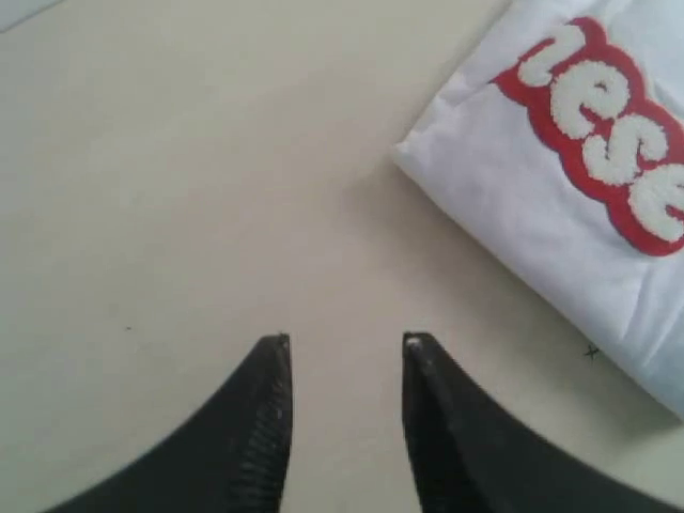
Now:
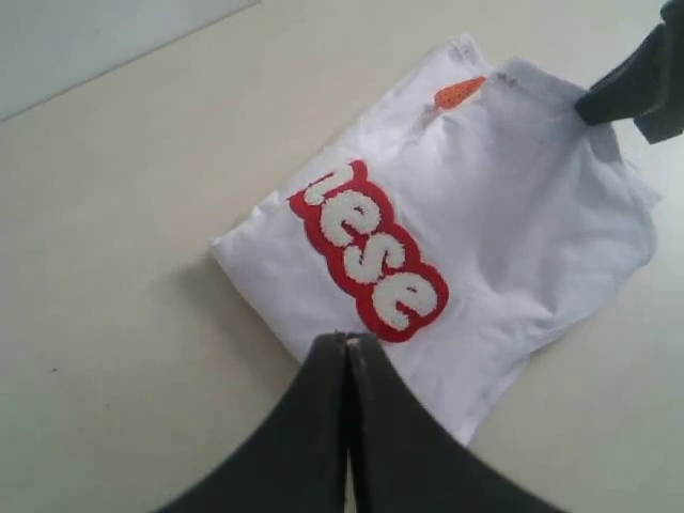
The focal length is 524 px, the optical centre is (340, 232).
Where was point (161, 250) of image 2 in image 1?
[249, 192]
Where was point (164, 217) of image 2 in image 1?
[251, 148]
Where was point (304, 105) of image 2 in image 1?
out of view
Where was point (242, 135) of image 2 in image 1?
[351, 34]
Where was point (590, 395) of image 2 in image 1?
out of view
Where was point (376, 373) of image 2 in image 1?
on the gripper
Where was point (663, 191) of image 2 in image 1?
out of view
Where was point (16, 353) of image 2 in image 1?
[87, 308]
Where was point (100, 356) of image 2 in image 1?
[182, 319]
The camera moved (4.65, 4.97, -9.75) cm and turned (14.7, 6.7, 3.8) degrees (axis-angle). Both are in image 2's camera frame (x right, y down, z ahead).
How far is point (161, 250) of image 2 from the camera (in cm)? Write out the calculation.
Match in image 1: (249, 192)
Lens distortion: small
Corrected for the turn = (249, 192) rotated by (-14.7, -6.7, -3.8) degrees = (184, 337)
Disparity in y = 337 - 250 = 87 px
Pixels from centre = 337 - 232 = 105 px
Depth = (focal length * move down - pixels from centre * move ahead) / disparity = (524 * 4.97 - 105 * (-9.75)) / 87 = (2604.28 - (-1023.75)) / 87 = 3628.03 / 87 = 41.7 cm
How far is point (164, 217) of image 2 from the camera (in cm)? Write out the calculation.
Match in image 1: (251, 148)
Lens distortion: small
Corrected for the turn = (251, 148) rotated by (-14.7, -6.7, -3.8) degrees = (186, 291)
Disparity in y = 291 - 217 = 74 px
Pixels from centre = 291 - 232 = 59 px
Depth = (focal length * move down - pixels from centre * move ahead) / disparity = (524 * 4.97 - 59 * (-9.75)) / 74 = (2604.28 - (-575.25)) / 74 = 3179.53 / 74 = 43.0 cm
